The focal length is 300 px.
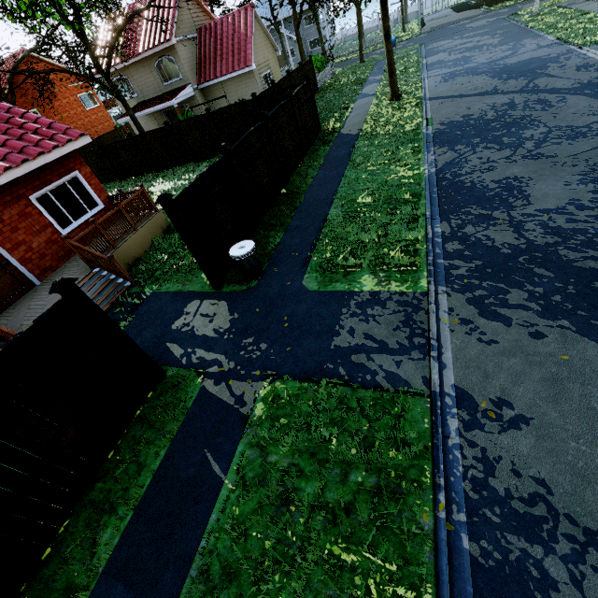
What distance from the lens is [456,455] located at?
12.6 feet

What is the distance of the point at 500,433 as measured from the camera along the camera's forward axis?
3.87 metres

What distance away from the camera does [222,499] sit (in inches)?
163

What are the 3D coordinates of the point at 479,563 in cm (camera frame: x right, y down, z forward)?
(187, 274, 310)

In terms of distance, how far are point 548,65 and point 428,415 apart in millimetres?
18501

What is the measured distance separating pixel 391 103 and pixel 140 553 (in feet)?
67.1

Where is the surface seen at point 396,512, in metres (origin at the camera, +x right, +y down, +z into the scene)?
(1.15, 2.52, 3.53)

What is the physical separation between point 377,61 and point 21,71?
28736mm

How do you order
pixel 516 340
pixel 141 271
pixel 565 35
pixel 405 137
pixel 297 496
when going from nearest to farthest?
pixel 297 496
pixel 516 340
pixel 141 271
pixel 405 137
pixel 565 35

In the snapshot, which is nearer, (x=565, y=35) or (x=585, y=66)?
(x=585, y=66)

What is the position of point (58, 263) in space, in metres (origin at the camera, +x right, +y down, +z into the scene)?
(-8.07, -1.21, 10.02)

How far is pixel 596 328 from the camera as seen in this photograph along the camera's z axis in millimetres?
4484

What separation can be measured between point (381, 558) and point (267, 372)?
10.00 ft

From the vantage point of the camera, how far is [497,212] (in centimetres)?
715

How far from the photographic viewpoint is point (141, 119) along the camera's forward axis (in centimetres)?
2714

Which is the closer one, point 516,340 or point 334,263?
point 516,340

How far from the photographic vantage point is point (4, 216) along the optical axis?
28.7ft

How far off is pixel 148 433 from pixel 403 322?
4980 millimetres

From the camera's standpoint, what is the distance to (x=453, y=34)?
2856 cm

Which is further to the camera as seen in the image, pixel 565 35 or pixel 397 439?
pixel 565 35

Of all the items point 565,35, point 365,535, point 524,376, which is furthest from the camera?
point 565,35

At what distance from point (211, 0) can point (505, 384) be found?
174ft

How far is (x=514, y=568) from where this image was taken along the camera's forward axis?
118 inches
